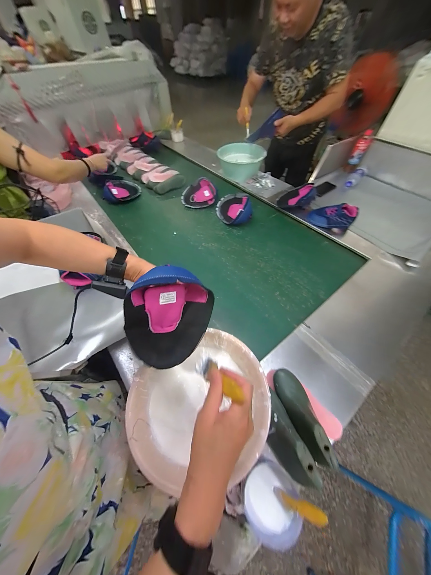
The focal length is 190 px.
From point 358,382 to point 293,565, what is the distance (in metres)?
0.95

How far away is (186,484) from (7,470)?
0.546 ft

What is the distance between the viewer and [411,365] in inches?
50.72

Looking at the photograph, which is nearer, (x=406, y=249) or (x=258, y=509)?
(x=258, y=509)

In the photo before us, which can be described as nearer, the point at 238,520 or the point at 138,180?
the point at 238,520

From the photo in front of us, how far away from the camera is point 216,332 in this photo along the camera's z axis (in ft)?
1.64

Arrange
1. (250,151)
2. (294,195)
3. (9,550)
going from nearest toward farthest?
(9,550) → (294,195) → (250,151)

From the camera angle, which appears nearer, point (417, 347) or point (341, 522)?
point (341, 522)

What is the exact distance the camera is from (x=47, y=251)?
0.33 meters

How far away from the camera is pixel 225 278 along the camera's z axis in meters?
0.81

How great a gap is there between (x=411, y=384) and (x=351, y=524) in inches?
32.53

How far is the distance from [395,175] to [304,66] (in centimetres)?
81.7

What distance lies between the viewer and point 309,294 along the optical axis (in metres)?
0.73

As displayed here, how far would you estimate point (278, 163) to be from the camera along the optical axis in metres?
1.78

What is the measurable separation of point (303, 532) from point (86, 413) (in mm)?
1164

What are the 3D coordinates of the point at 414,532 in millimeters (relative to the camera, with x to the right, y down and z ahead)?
(875, 1079, 818)

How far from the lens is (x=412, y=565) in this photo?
2.483ft

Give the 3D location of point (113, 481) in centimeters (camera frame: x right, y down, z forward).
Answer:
(-20.4, 38.9, 37.3)

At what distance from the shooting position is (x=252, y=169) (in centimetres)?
118.6

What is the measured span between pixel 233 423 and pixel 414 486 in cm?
144.5

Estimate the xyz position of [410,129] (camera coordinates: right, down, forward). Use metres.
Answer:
(1.051, -0.849, 1.000)

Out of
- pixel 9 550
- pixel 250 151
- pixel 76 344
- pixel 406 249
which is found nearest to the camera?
pixel 9 550

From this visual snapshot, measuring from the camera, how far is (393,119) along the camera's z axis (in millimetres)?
1038
